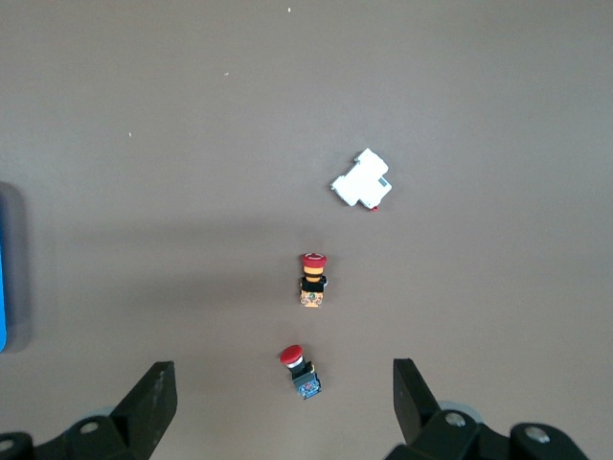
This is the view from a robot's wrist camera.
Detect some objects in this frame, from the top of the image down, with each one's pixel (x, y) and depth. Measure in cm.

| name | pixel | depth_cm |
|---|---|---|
| white toy | [365, 183] | 53.2 |
| toy figurine | [313, 283] | 55.8 |
| toy figurine | [306, 381] | 57.7 |

